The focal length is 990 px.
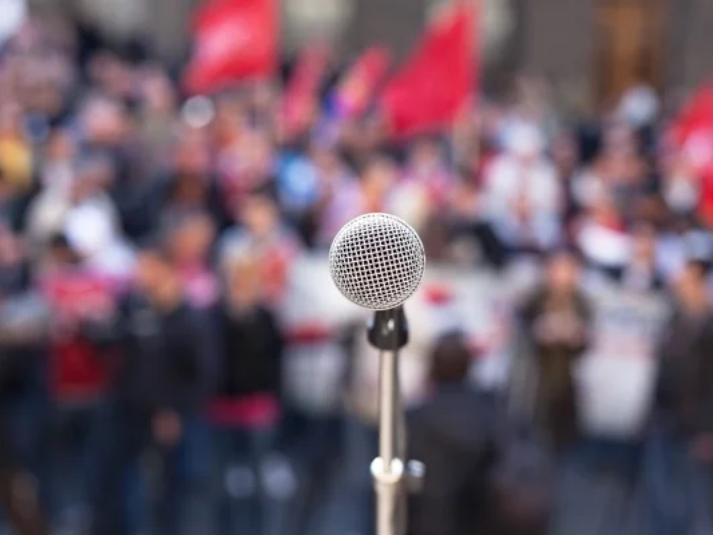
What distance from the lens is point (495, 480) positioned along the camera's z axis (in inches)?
159

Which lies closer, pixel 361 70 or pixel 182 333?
pixel 182 333

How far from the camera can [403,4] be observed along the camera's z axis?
20.2 m

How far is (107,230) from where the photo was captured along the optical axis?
7218 mm

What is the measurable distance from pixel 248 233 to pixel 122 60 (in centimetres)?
793

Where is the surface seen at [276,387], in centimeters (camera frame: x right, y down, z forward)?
(-49, 73, 606)

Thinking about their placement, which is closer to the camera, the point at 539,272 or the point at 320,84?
the point at 539,272

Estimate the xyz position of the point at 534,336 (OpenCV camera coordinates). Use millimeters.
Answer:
(1106, 428, 6165)

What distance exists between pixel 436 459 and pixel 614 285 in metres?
3.25

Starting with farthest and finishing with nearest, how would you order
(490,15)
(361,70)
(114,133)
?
(490,15) > (361,70) > (114,133)

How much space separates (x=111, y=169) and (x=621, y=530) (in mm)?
4938

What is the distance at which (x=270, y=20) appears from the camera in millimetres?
8050

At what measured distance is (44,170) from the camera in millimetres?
8335

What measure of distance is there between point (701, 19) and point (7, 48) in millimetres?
12855

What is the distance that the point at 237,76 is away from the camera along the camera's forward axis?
810 cm

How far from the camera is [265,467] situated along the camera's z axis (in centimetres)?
643

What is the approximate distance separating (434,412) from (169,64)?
517 inches

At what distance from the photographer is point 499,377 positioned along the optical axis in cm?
612

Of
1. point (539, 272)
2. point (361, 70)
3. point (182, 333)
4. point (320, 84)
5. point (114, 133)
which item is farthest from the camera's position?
point (320, 84)

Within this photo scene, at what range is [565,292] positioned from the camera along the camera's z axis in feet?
20.1

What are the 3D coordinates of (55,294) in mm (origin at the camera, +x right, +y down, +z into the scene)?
(-1800, 164, 5971)

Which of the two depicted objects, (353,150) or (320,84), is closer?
(353,150)

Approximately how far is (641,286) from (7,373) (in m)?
4.14
